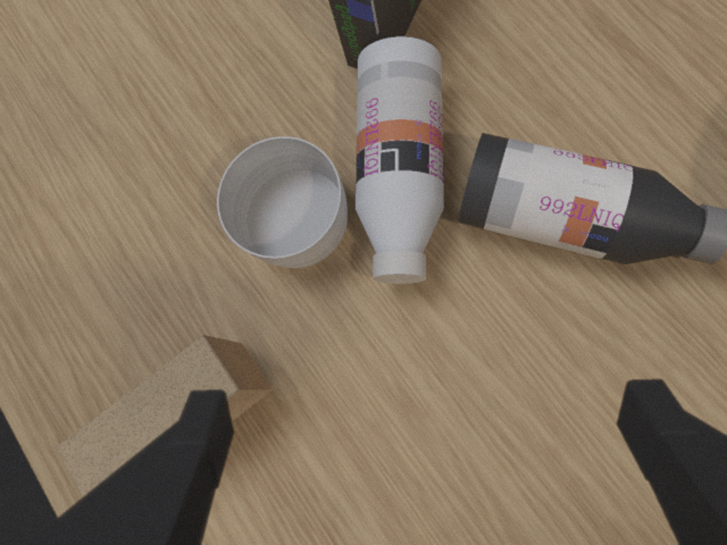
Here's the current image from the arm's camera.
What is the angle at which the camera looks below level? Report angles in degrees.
76
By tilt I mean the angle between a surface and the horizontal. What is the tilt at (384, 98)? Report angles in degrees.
15
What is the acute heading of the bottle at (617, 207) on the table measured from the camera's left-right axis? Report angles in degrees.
17
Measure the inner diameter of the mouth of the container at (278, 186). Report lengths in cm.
7.1
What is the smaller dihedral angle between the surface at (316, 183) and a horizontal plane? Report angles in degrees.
0
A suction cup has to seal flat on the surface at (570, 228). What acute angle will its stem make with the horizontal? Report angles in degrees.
38
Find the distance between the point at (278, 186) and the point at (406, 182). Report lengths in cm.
10.0
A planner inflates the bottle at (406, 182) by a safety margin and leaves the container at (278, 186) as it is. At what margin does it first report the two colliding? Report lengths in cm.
0.6
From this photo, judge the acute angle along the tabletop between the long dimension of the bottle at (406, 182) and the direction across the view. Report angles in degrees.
89
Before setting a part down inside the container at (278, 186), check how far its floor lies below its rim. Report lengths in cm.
4.1
